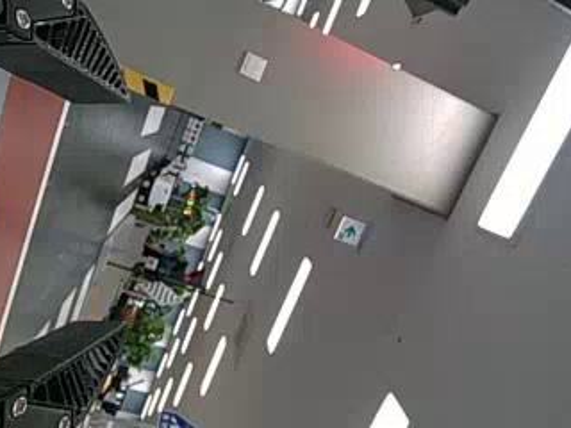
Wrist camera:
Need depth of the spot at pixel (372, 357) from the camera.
2.82 metres
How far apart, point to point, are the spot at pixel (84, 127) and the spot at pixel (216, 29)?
2.07 metres
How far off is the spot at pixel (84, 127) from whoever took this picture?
3.49 metres
